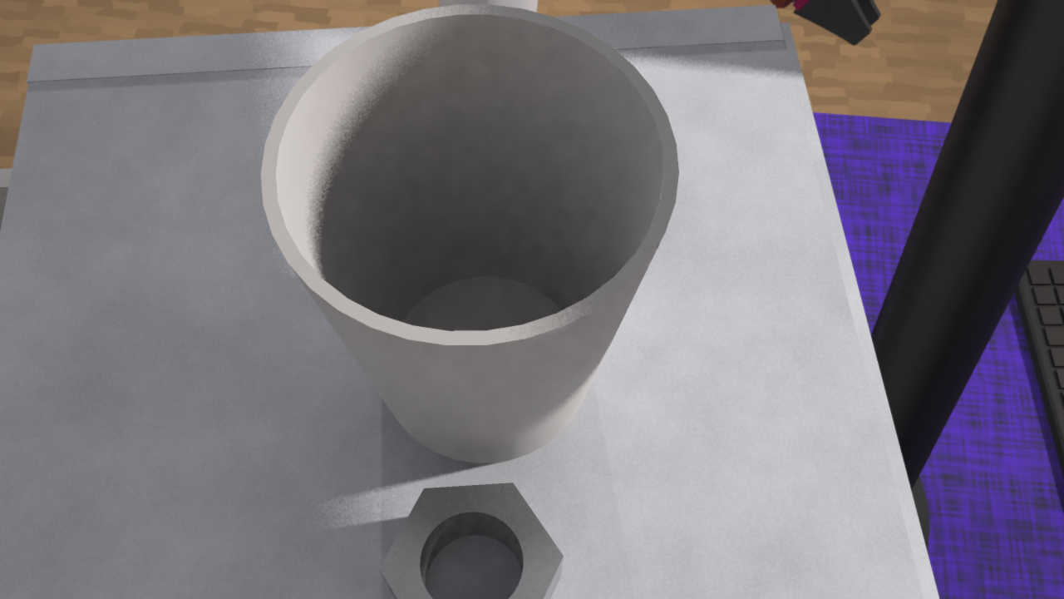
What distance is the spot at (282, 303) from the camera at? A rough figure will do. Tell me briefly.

About 31cm.

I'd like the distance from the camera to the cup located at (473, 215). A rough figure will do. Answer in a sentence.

It's 29cm away.

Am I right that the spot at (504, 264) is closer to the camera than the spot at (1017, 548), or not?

Yes.

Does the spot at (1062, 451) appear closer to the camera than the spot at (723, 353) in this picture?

No.

